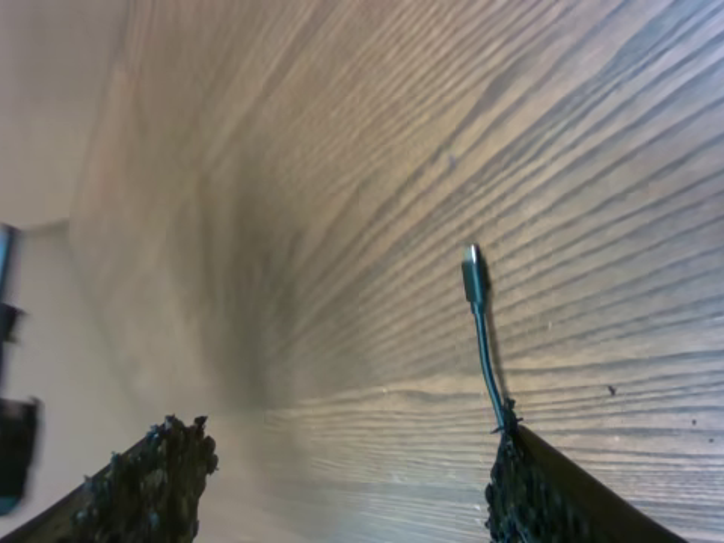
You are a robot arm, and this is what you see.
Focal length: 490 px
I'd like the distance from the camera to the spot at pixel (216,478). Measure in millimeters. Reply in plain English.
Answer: Maybe 648 mm.
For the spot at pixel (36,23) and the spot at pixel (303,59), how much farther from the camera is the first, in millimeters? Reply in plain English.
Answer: The spot at pixel (36,23) sits 114 mm further back.
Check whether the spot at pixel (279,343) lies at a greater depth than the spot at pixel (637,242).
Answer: yep
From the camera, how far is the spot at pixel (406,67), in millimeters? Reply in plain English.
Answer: It's about 234 mm away.
